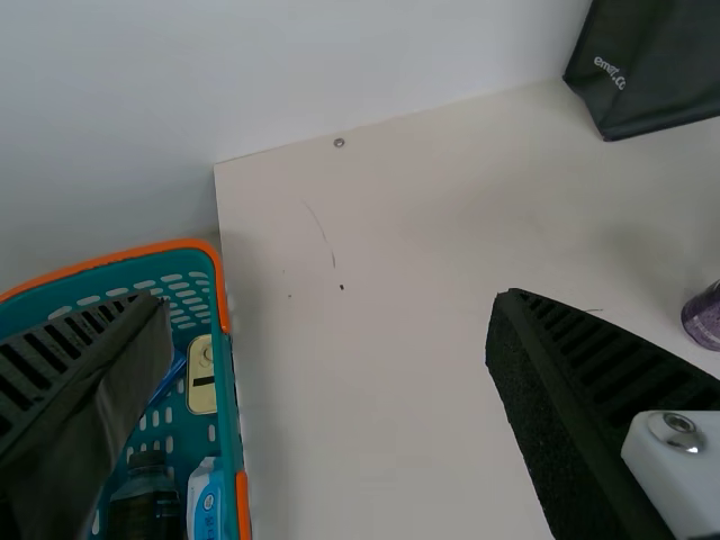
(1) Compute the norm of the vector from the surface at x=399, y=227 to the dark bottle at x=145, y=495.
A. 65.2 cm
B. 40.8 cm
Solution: B
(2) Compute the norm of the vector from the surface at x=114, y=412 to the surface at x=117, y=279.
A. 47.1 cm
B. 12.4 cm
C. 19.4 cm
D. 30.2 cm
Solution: A
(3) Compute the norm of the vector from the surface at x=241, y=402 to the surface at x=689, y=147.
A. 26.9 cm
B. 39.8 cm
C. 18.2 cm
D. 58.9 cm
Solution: D
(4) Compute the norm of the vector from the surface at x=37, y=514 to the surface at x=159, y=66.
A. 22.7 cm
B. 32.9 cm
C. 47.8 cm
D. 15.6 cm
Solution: C
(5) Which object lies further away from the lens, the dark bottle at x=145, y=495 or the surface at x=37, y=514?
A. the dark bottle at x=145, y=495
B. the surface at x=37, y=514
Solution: A
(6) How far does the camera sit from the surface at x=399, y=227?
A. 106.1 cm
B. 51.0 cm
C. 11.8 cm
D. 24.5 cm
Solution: B
